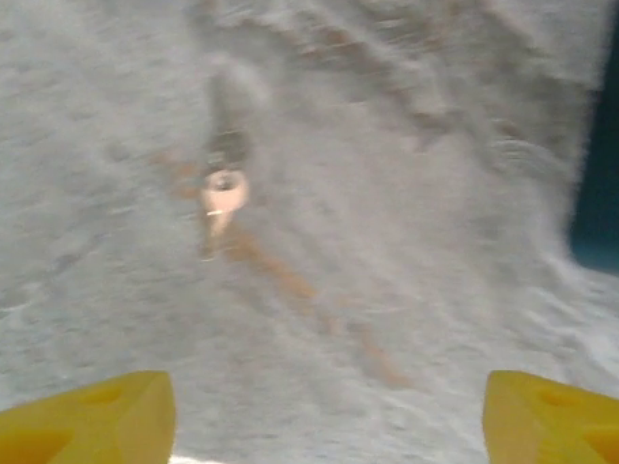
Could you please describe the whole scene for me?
A small brass-coloured object that looks like a key lies on a rough, mottled grey surface with some orange-brown streaks. Two yellow gripper fingers show at the bottom corners. Part of a dark teal object is visible at the right edge.
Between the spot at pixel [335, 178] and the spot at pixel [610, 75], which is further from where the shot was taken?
The spot at pixel [610, 75]
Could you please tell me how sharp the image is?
Rather blurry and soft.
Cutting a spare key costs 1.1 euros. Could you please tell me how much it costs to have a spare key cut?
Cutting a spare key costs 1.1 euros.
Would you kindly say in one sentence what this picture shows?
It shows a small brass-coloured item resembling a key on a grey, uneven-looking surface, with yellow gripper fingers below and a dark teal object at the right edge.
